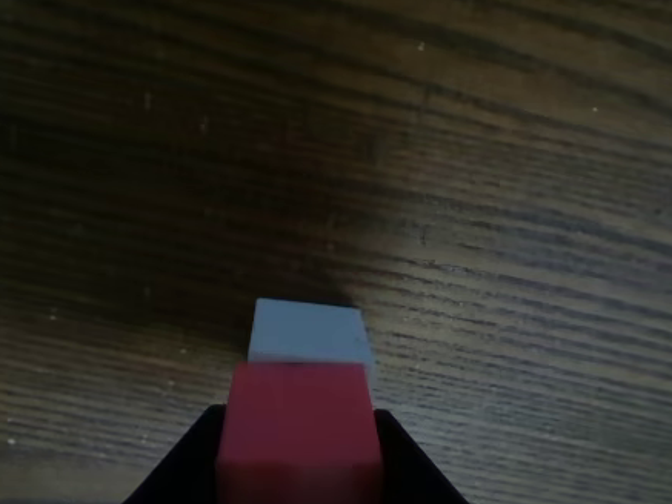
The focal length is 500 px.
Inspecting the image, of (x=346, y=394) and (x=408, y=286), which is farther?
(x=408, y=286)

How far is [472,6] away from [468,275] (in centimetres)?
6.0

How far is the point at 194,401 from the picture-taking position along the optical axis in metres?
0.129

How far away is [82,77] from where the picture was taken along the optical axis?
102mm

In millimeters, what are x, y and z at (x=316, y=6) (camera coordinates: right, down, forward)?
(-4, -51, 103)

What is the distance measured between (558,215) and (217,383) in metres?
0.094

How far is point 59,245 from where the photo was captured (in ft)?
0.370

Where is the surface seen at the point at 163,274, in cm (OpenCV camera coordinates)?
(-4.2, 0.5, 11.7)

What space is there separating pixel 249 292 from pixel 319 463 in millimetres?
54

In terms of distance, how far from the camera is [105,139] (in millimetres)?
107

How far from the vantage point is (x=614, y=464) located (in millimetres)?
147

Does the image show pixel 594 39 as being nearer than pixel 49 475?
Yes

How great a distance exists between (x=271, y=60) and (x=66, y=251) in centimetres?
6.5

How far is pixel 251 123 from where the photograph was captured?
0.109 m

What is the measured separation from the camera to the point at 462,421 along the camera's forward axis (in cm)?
13.8

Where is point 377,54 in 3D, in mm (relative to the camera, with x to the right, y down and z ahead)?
(9, -42, 107)

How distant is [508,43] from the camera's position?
109 mm

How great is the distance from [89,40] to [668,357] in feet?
0.525

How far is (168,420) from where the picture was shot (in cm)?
13.0

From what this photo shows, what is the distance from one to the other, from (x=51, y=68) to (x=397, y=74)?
0.243ft

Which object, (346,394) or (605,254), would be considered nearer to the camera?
(346,394)
